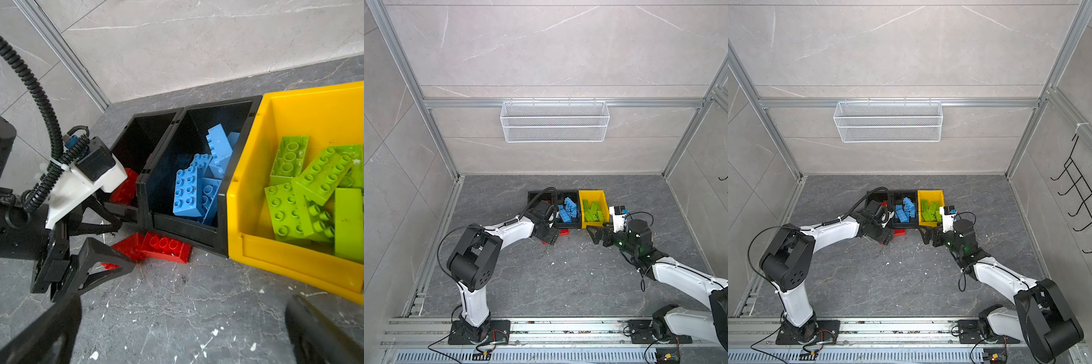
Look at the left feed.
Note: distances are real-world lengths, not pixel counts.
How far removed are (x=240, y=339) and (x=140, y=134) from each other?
0.334 metres

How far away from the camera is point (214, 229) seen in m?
0.220

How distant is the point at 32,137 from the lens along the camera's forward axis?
66.5 cm

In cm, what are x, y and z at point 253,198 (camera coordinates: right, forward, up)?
(7.4, 21.8, -1.6)

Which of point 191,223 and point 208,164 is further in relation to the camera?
point 208,164

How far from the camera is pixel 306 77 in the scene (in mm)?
361

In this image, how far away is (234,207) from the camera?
0.634ft

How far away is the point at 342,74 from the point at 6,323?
2.199ft

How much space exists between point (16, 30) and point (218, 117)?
0.692 metres

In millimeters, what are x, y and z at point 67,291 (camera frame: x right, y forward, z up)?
(-115, 213, -104)

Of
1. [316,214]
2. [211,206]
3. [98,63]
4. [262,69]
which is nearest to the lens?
[316,214]

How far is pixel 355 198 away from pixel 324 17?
1.067 ft

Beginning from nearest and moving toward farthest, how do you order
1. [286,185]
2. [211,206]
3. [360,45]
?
[286,185] < [211,206] < [360,45]

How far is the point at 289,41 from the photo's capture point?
0.394 meters

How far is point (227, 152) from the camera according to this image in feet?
0.804

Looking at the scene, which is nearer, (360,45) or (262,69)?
(360,45)

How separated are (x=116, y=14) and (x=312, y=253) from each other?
24.81 inches

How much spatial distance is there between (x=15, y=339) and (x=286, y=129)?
0.967ft

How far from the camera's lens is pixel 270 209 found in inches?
8.73

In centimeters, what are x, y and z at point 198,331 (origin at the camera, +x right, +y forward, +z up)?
(1.7, 21.5, -14.5)

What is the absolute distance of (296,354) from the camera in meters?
0.084

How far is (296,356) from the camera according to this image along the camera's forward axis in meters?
0.084

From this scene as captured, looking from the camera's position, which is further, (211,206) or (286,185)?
(211,206)
